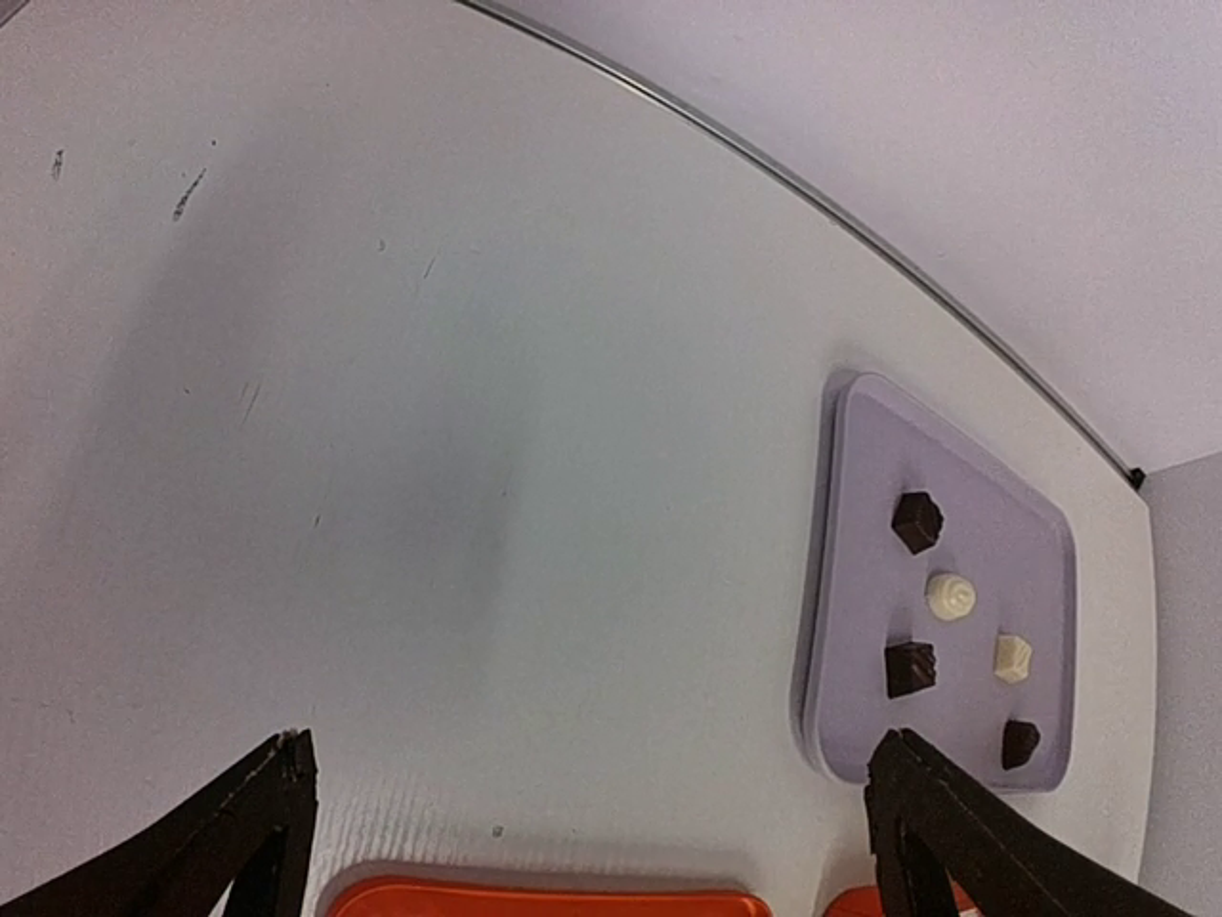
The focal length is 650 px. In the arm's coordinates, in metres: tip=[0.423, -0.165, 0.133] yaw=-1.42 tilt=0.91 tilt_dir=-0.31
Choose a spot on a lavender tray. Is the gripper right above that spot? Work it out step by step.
Lavender tray: pixel (846, 574)
Where the gripper would land: (402, 719)
Error right in the picture ≈ 0.209 m
Error up in the picture ≈ 0.061 m
Picture right, in the arm's axes = (cos(yaw), sin(yaw)) = (cos(-1.42), sin(-1.42)) = (0.150, -0.989)
Picture up, in the arm's axes = (-sin(yaw), cos(yaw)) = (0.989, 0.150)
Move = error right * picture right + error up * picture up = 0.209 * (0.150, -0.989) + 0.061 * (0.989, 0.150) = (0.092, -0.198) m
New position = tip + move = (0.423, -0.165) + (0.092, -0.198) = (0.515, -0.363) m
Distance to move = sqrt(0.092^2 + (-0.198)^2) = 0.218 m
Lined up (within 0.02 m)? 0.218 >= 0.02, so no
